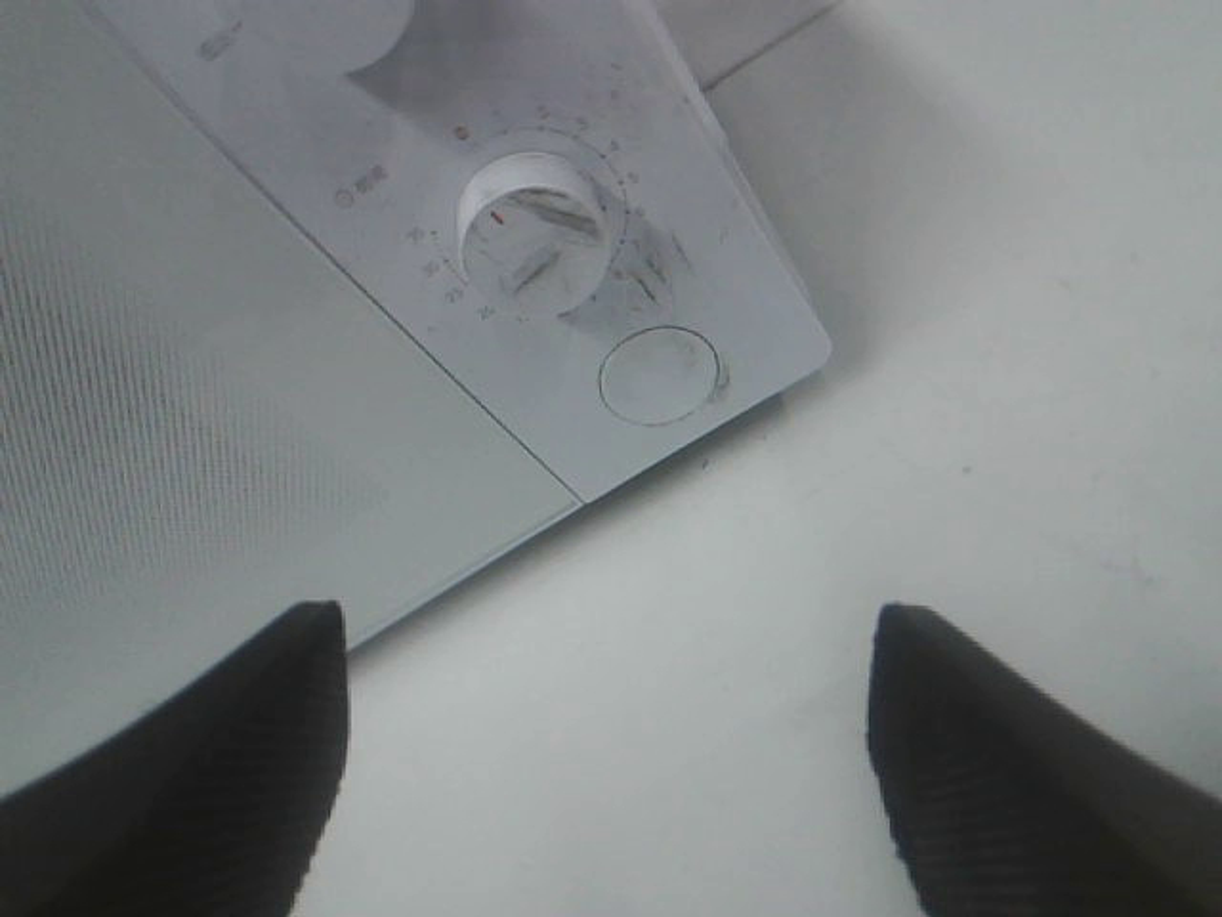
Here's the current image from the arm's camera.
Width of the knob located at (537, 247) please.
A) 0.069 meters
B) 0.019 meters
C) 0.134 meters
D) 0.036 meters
D)
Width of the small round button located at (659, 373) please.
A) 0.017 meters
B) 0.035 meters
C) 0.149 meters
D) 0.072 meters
B)
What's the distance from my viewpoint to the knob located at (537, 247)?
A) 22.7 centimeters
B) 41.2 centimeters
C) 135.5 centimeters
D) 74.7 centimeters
A)
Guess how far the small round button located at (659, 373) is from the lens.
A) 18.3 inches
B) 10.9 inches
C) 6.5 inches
B)
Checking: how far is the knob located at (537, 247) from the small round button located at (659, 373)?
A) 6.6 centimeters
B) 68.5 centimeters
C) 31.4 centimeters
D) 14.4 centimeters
A)
